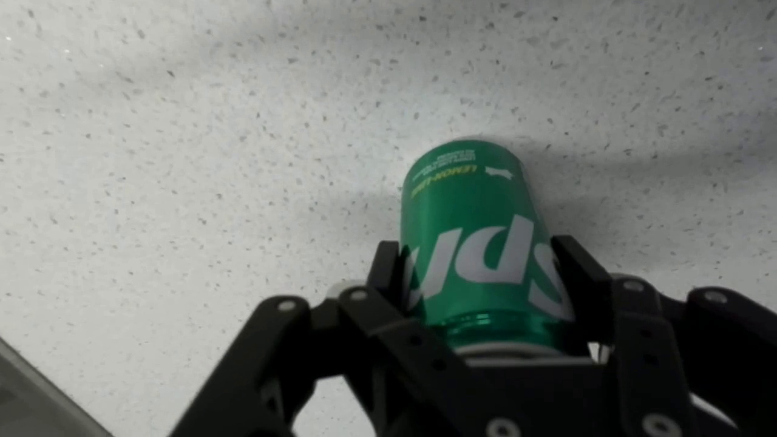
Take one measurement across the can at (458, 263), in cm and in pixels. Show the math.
Actual size: about 5.3 cm
Edge pixels: (403, 281), (549, 235)
Apparent size = sqrt((549 - 403)^2 + (281 - 235)^2) = 153 px
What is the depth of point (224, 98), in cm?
18.5
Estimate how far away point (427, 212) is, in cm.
15.8
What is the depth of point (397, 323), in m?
0.100
